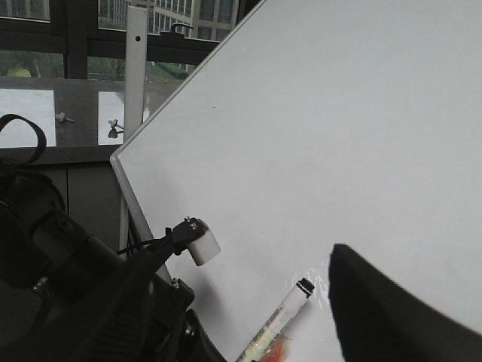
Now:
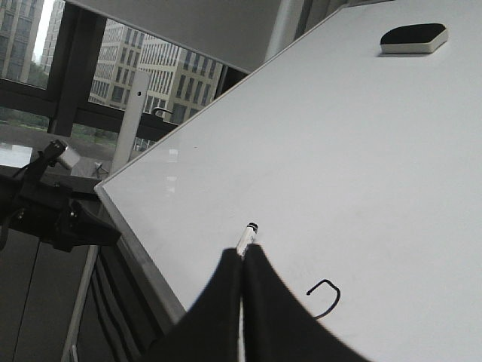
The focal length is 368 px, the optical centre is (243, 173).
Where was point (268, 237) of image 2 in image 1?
[313, 281]
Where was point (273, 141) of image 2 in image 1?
[311, 105]
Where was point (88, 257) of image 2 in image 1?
[121, 226]
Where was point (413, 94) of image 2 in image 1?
out of view
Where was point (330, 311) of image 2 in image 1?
out of view
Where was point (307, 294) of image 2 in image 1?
out of view
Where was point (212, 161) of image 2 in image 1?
[234, 133]
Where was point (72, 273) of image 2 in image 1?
[110, 239]
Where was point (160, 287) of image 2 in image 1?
hidden
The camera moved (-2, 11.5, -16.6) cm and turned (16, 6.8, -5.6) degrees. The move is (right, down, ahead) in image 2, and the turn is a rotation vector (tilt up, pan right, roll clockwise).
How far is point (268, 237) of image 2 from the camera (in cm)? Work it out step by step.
Same point in image 1: (313, 281)
Lens distortion: small
With the camera's turn undone = (313, 281) rotated by (-16, -6.8, 5.6) degrees = (257, 409)
Disparity in y = 409 - 237 = 172 px
Pixels from centre = 409 - 173 = 236 px
Depth = (focal length * move down - pixels from centre * move ahead) / disparity = (368 * 11.5 - 236 * (-16.6)) / 172 = (4232 - (-3917.6)) / 172 = 8149.6 / 172 = 47.4 cm
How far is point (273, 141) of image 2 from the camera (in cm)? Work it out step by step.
Same point in image 1: (311, 105)
Lens distortion: small
With the camera's turn undone = (311, 105) rotated by (-16, -6.8, 5.6) degrees = (267, 213)
Disparity in y = 213 - 141 = 72 px
Pixels from centre = 213 - 173 = 40 px
Depth = (focal length * move down - pixels from centre * move ahead) / disparity = (368 * 11.5 - 40 * (-16.6)) / 72 = (4232 - (-664)) / 72 = 4896 / 72 = 68.0 cm
